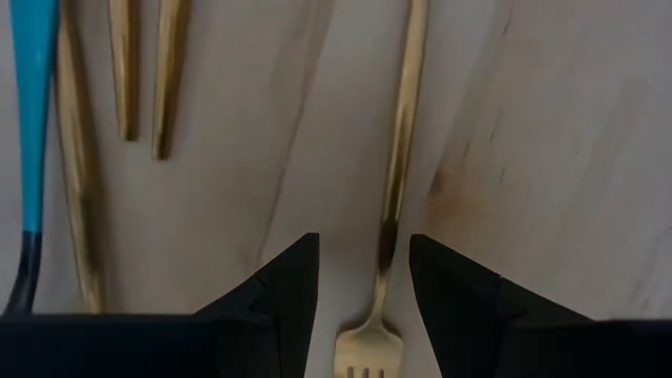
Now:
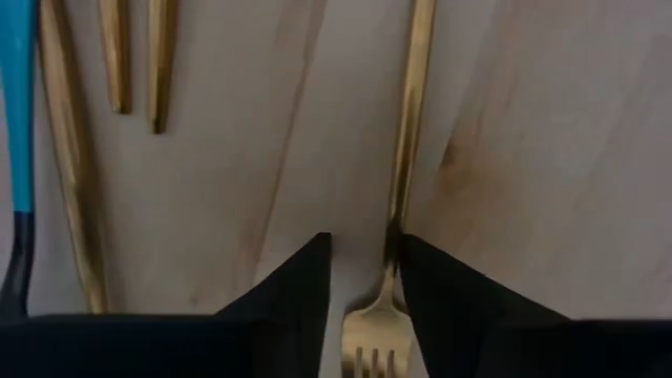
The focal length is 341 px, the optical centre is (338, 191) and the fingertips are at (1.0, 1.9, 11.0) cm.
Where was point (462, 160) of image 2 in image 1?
[450, 187]
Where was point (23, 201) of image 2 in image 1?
[32, 221]
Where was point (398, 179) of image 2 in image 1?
[390, 194]
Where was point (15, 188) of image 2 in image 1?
[25, 211]
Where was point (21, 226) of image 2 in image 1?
[29, 245]
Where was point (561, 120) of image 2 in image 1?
[544, 150]
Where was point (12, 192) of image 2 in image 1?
[21, 214]
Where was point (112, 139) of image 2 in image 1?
[119, 163]
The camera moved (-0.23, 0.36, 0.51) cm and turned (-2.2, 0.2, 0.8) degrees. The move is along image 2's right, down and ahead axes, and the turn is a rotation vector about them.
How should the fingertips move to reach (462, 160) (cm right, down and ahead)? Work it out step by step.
Match in image 1: (450, 187)
Lens distortion: small
With the camera's turn undone = (450, 187) rotated by (2.2, -0.2, -0.8) degrees = (449, 172)
Disparity in x = 449 - 462 = -13 px
Pixels from centre = 449 - 338 = 111 px
Depth = (focal length · move right - pixels from centre · move ahead) / disparity = (341 · (-0.23) - 111 · 0.51) / (-13) = (-78.43 - 56.61) / (-13) = -135.04 / (-13) = 10.4 cm
Right of the camera = (x - centre x) · depth / focal length = (462 - 338) · 10.4 / 341 = 3.8 cm
Down from the camera = (y - centre y) · depth / focal length = (160 - 191) · 10.4 / 341 = -0.9 cm
Offset = (right, down, depth) - fingertips = (3.8, -0.9, 10.4) - (1.0, 1.9, 11.0) = (2.8, -2.8, -0.6) cm
Between the fingers? no
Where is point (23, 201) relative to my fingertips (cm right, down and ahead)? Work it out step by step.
Match in image 1: (32, 221)
Lens distortion: small, but the parallax is too slight for a reliable depth
Depth by eye ≈ 9.6 cm
Right of the camera = (x - centre x) · depth / focal length = (23 - 338) · 9.6 / 341 = -8.9 cm
Down from the camera = (y - centre y) · depth / focal length = (201 - 191) · 9.6 / 341 = 0.3 cm
Offset = (right, down, depth) - fingertips = (-8.9, 0.3, 9.6) - (1.0, 1.9, 11.0) = (-9.9, -1.6, -1.4) cm
Between the fingers? no
